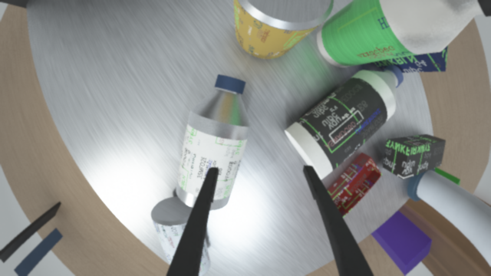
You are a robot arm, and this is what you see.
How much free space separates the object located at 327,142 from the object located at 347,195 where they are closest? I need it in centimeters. about 4.5 cm
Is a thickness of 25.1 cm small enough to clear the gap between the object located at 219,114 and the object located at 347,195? no
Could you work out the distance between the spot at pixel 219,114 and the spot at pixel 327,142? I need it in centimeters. about 10.3 cm
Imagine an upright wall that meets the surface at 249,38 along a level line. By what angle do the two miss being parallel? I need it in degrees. about 0 degrees
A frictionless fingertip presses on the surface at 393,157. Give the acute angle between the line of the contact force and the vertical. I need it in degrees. about 90 degrees
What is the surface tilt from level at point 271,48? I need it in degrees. about 90 degrees
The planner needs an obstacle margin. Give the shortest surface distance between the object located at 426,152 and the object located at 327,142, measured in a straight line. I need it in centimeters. about 6.3 cm
